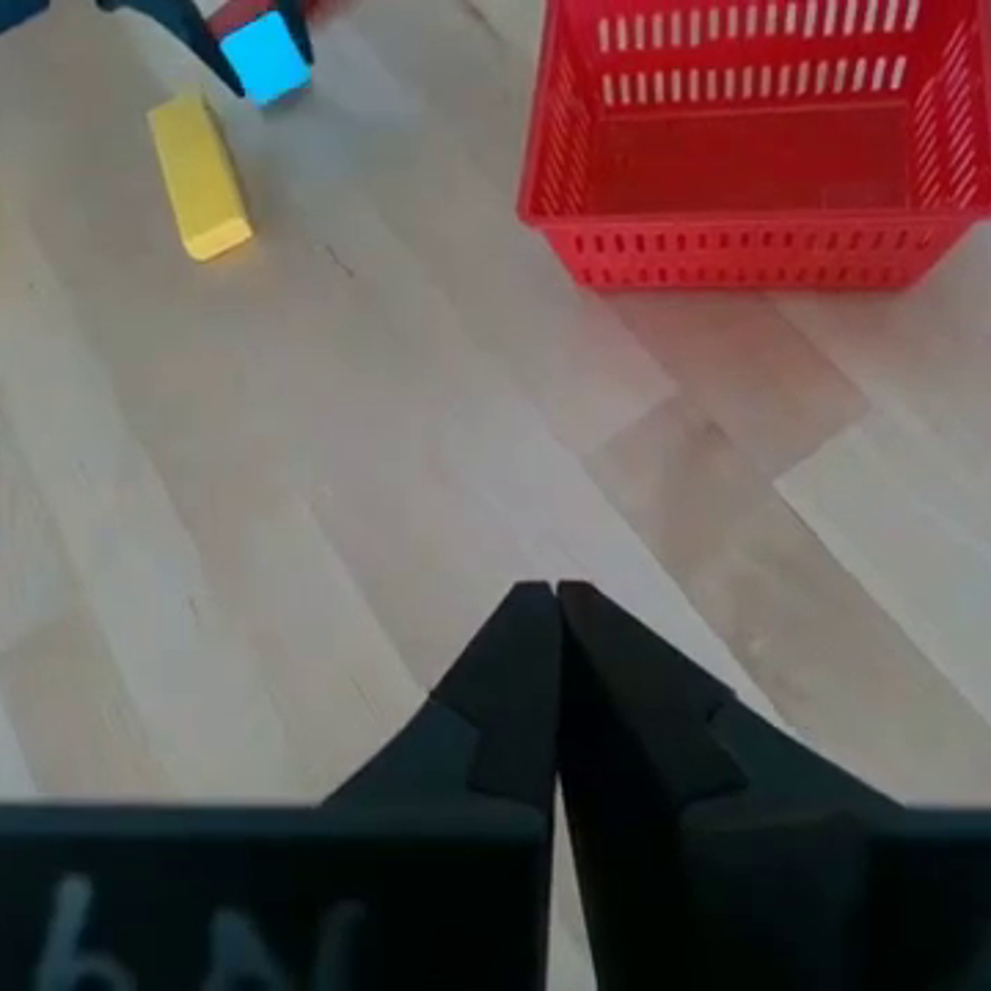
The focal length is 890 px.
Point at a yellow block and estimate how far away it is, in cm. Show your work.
Position in the image: (185, 136)
Edge pixels: (165, 186), (228, 167)
Size in the image = √((228 - 165)² + (186 - 167)²) = 66 px
Actual size ≈ 3.1 cm
Depth = focal length × actual size / size in the image = 890 × 3.1 / 66 = 41.8 cm
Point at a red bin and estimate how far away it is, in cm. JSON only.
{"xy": [769, 133], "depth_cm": 35.8}
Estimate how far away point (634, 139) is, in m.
0.37
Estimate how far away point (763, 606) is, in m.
0.28
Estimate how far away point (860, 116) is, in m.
0.35
